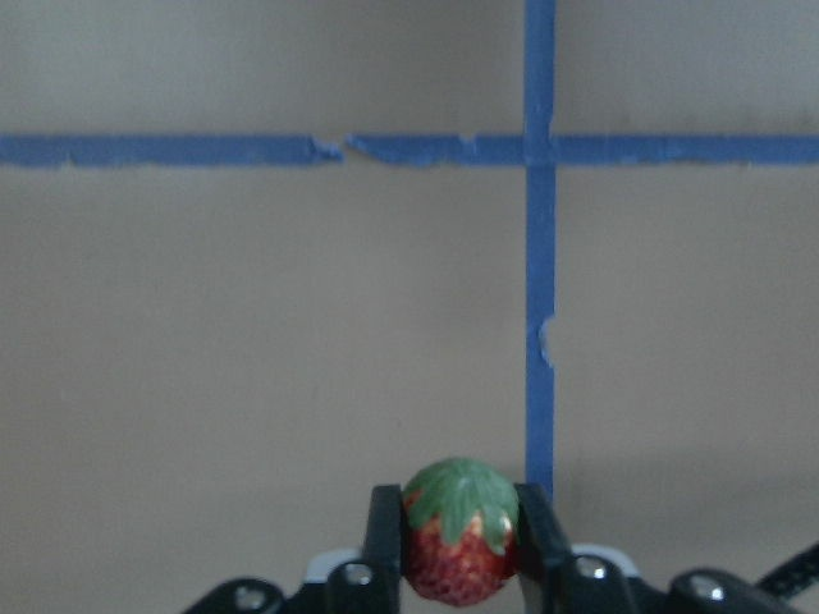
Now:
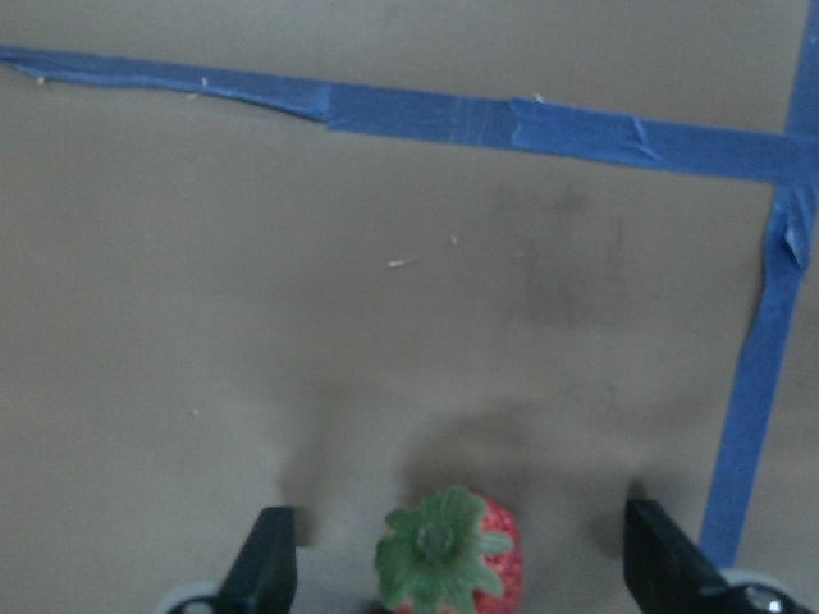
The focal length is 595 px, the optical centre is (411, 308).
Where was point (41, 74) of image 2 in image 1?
out of view
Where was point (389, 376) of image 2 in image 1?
out of view
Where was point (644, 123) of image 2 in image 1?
out of view
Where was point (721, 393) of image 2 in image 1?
out of view
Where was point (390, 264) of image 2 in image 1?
out of view
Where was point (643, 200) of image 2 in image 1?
out of view
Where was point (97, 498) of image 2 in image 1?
out of view
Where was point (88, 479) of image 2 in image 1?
out of view
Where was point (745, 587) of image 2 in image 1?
on the gripper
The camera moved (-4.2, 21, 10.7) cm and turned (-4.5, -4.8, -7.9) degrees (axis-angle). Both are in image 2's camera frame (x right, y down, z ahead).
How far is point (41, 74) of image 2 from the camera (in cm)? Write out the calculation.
Same point in image 1: out of view, so can't triangulate
Depth ≈ 12.7 cm
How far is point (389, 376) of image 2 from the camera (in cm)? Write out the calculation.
Same point in image 1: out of view, so can't triangulate
Depth ≈ 13.8 cm
